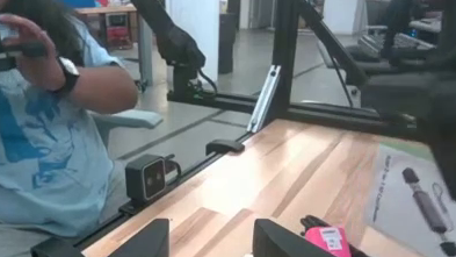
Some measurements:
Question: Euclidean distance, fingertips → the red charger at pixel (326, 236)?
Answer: 25.5cm

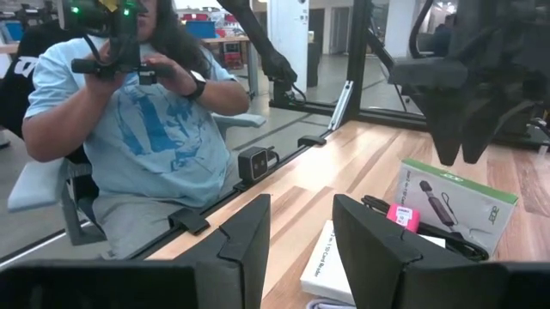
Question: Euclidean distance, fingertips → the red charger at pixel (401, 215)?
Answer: 25.0cm

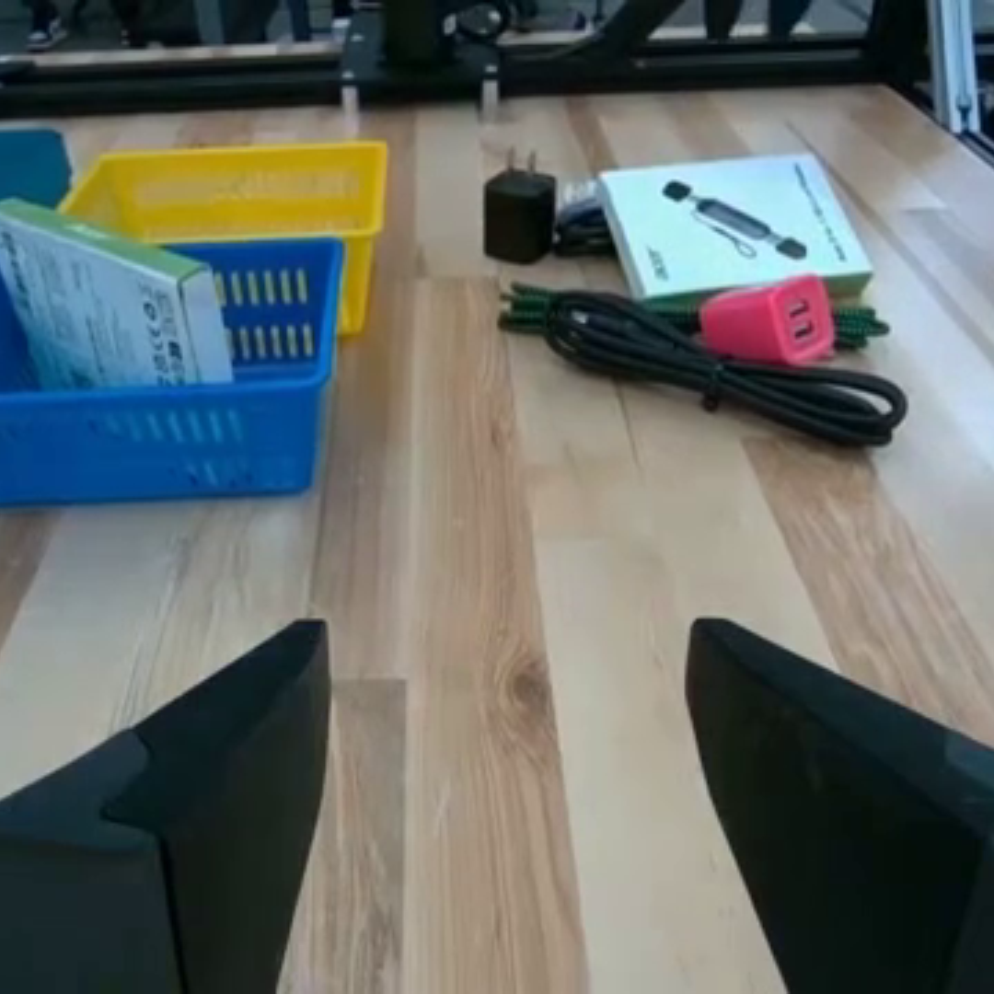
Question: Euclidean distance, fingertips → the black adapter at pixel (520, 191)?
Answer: 39.7cm

